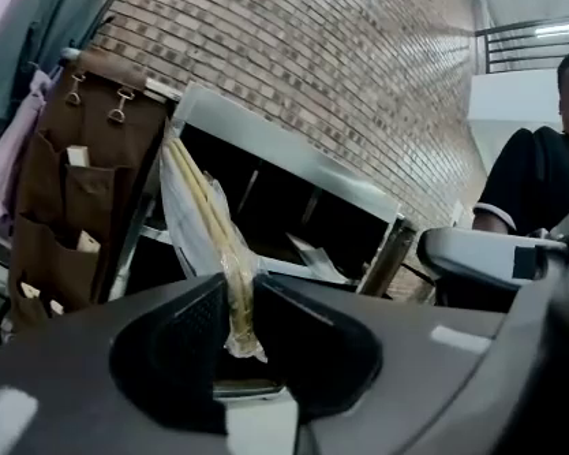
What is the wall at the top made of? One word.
brick
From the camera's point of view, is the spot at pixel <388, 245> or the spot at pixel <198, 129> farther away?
The spot at pixel <388, 245> is the farther one.
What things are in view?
gripper, plastic-wrapped sticks, brown hanging organiser, brick wall, person
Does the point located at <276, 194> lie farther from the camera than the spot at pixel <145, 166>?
Yes.
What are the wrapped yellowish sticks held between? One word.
jaws
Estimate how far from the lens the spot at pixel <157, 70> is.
58.7 cm, roughly.
